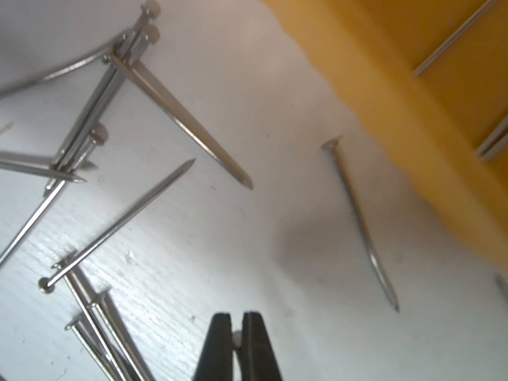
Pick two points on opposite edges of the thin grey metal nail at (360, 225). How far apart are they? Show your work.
Actual size ≈ 6.6 cm
Edge pixels: (330, 140), (384, 293)
Size in pixels = √((384 − 330)² + (293 − 140)²) = 162 px
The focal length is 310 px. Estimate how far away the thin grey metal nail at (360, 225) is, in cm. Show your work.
Depth = focal length × actual size ÷ size in pixels = 310 × 6.6 ÷ 162 = 12.6 cm
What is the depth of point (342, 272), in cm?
13.2
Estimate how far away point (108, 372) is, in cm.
13.0
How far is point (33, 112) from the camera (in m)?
0.124
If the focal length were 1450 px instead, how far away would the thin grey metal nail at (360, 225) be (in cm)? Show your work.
Depth = focal length × actual size ÷ size in pixels = 1450 × 6.6 ÷ 162 = 59.1 cm
